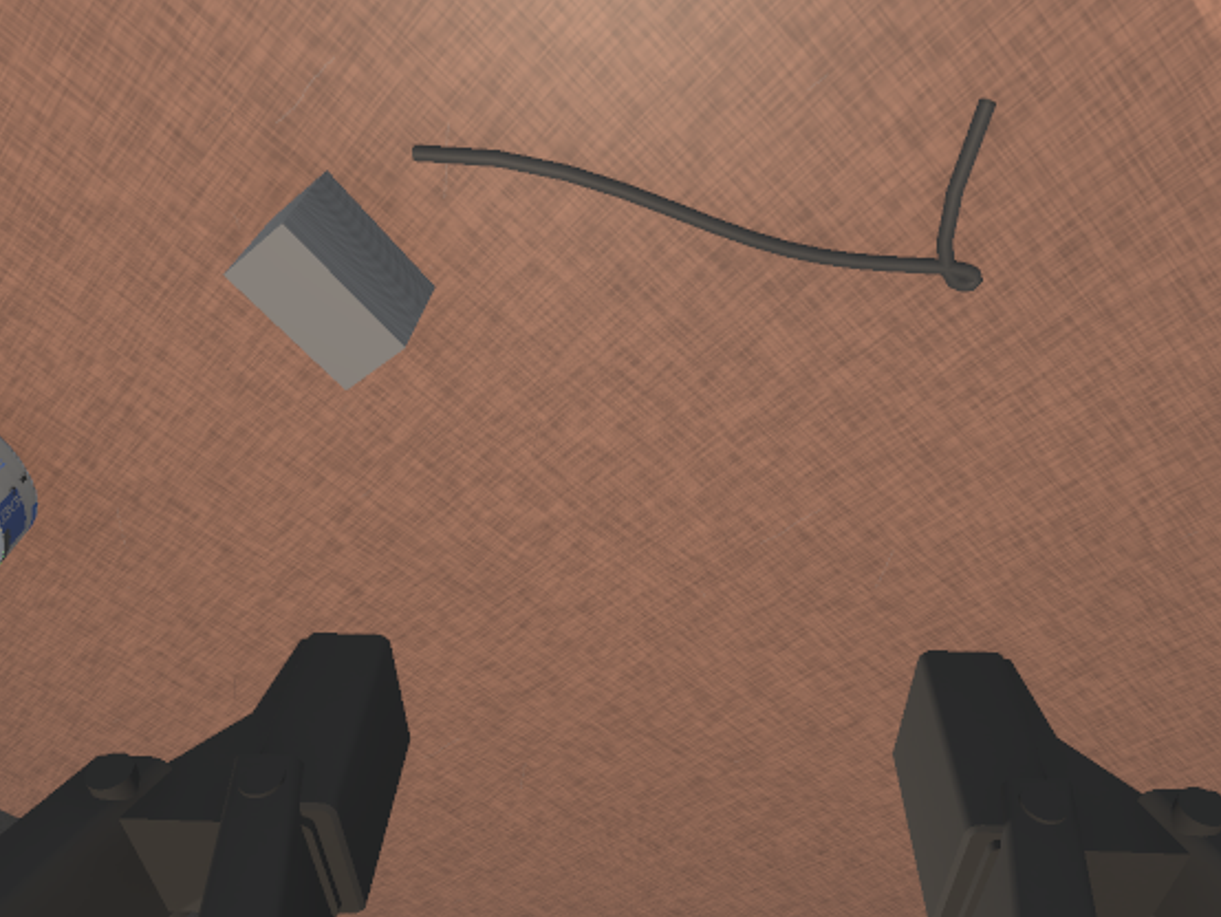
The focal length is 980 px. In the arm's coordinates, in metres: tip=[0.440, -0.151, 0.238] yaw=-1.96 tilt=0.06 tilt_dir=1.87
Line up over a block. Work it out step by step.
Block: pixel (333, 283)
Where the gripper would land: (700, 94)
Gap right in the image: about -0.110 m
Gap up in the image: about -0.046 m
Image right, in the arm's axes = (cos(yaw), sin(yaw)) = (cos(-1.96), sin(-1.96)) = (-0.379, -0.925)
Image up, in the arm's axes = (-sin(yaw), cos(yaw)) = (0.925, -0.379)
Move = gap right * image right + gap up * image up = -0.110 * (-0.379, -0.925) + (-0.046) * (0.925, -0.379) = (-0.001, 0.119) m
Goal = tip + move = (0.440, -0.151) + (-0.001, 0.119) = (0.439, -0.032) m
Length of the move = sqrt((-0.001)^2 + 0.119^2) = 0.119 m
Lined up to begin with (within 0.02 m)? 0.119 >= 0.02, so no
